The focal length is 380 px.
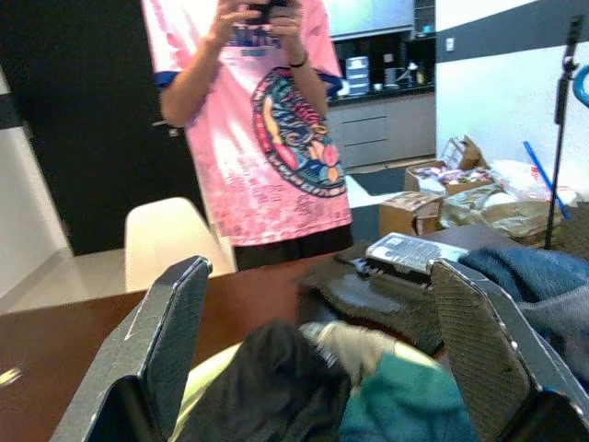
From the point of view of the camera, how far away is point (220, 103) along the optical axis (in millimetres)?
857

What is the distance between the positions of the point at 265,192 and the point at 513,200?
135.1 cm

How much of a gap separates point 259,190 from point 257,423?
1.824 feet

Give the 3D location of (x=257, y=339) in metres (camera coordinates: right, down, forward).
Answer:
(-0.046, 0.135, 0.428)

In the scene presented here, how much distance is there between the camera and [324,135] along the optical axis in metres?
0.918

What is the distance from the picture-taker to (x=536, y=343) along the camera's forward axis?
7.2cm

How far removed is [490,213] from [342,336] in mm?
1525

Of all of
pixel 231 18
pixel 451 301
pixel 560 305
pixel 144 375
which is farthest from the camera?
pixel 231 18

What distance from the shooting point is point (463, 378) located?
9.1 cm

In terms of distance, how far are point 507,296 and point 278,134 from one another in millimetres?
809

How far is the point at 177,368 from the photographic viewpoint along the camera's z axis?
0.083 m

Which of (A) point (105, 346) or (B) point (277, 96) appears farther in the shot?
(B) point (277, 96)

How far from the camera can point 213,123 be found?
2.868 ft

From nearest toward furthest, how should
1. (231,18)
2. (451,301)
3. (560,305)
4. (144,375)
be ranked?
(144,375), (451,301), (560,305), (231,18)

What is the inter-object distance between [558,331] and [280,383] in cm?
26.0

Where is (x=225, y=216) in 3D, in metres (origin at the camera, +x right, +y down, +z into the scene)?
(-0.176, -0.009, 0.917)

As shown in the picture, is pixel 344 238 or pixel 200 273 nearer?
pixel 200 273

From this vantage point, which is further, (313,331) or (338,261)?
(338,261)

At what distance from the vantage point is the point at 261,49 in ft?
2.840

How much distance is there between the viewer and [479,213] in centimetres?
170.4

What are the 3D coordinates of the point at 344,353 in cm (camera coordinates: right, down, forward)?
(5.1, 14.4, 40.7)

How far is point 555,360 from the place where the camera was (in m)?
0.068

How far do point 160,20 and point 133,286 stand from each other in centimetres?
76.3
